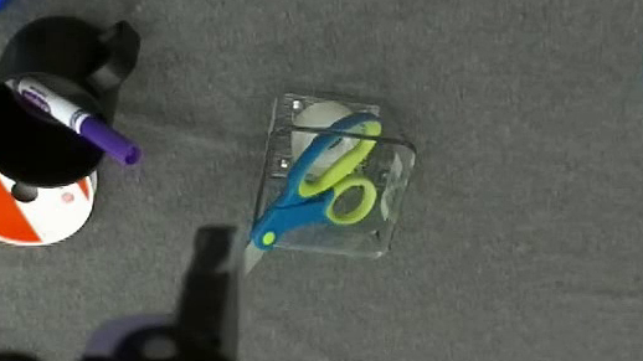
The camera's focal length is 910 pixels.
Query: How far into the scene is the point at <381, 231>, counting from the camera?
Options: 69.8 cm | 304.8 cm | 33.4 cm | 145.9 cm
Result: 69.8 cm
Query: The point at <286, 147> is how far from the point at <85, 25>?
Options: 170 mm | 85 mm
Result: 170 mm
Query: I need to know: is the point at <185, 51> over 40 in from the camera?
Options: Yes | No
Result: No
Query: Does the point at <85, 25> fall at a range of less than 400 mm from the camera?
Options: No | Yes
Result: No
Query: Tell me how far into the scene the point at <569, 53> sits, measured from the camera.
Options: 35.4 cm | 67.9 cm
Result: 67.9 cm
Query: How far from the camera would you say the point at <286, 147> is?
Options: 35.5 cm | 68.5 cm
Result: 68.5 cm
